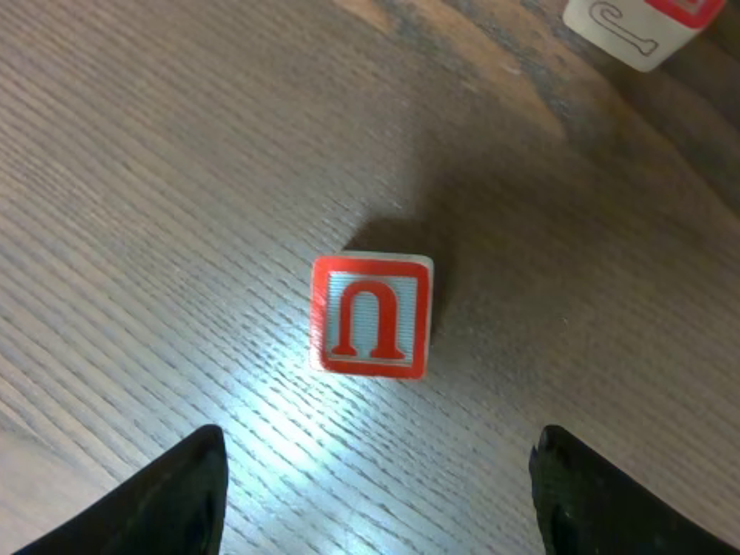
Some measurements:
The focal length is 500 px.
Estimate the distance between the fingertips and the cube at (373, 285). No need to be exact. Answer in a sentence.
The cube at (373, 285) sits 4 cm from the gripper's fingertips.

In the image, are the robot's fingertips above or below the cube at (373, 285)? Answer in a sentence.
In the image, the robot's fingertips are below the cube at (373, 285).

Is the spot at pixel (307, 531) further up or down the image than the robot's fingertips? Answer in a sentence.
The spot at pixel (307, 531) is further down in the image.

